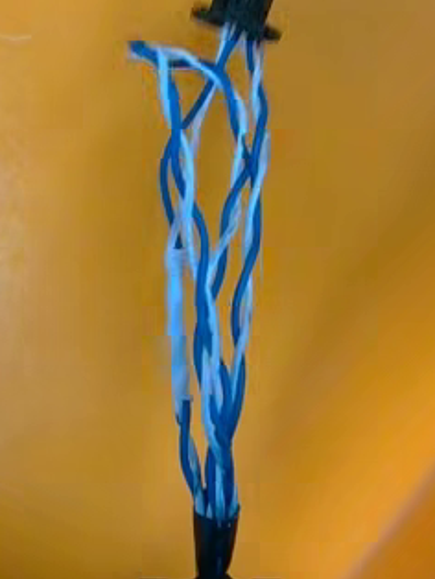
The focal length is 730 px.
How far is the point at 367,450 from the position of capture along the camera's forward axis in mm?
169

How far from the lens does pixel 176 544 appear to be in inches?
6.86

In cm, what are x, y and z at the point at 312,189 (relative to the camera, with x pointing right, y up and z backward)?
(1.9, 2.0, -14.2)

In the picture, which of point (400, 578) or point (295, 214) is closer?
point (295, 214)

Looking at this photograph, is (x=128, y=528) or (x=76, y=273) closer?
(x=76, y=273)

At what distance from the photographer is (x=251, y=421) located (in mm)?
163

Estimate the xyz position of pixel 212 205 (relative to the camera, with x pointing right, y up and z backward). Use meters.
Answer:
(-0.001, 0.016, -0.140)

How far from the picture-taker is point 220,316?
0.151 meters

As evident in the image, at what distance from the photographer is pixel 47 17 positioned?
0.124 metres

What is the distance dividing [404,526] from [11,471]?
9.1cm

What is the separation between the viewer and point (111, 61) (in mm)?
128

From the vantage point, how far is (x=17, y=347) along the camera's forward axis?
14.9 centimetres

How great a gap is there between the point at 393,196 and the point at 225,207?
0.034 meters

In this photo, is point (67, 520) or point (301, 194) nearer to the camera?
point (301, 194)

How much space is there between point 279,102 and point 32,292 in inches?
2.39

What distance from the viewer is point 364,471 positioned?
17.2 cm

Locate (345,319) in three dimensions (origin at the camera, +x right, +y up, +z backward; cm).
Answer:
(2.7, -0.6, -15.5)

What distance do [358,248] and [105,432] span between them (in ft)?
0.219

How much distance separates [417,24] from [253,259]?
5.3 cm

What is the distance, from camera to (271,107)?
13.5 centimetres
